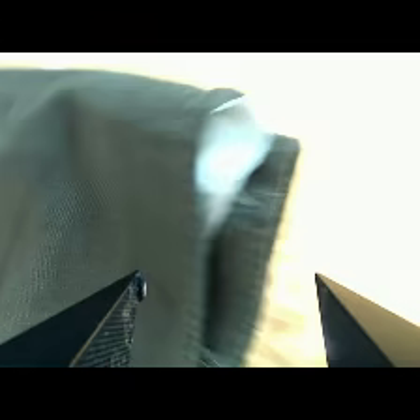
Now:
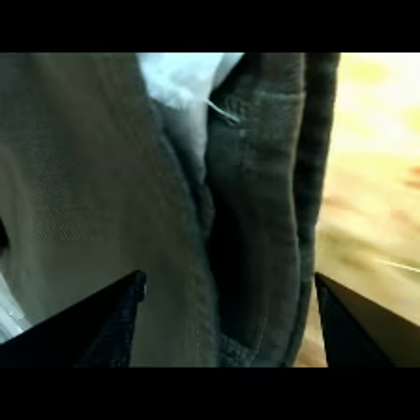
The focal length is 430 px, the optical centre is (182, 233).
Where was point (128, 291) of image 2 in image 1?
on the gripper
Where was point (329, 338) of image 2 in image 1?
on the gripper
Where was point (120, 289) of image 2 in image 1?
on the gripper
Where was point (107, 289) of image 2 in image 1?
on the gripper
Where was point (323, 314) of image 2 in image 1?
on the gripper
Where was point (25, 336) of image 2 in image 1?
on the gripper
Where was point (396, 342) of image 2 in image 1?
on the gripper
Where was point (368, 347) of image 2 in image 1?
on the gripper
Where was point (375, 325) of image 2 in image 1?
on the gripper
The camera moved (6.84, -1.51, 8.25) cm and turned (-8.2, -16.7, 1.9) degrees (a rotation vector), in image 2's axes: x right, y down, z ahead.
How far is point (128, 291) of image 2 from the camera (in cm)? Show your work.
Match in image 1: it moves with the camera, so can't triangulate
Estimated depth ≈ 14.8 cm
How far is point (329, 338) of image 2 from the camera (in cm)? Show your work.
Match in image 1: it moves with the camera, so can't triangulate
Estimated depth ≈ 14.7 cm
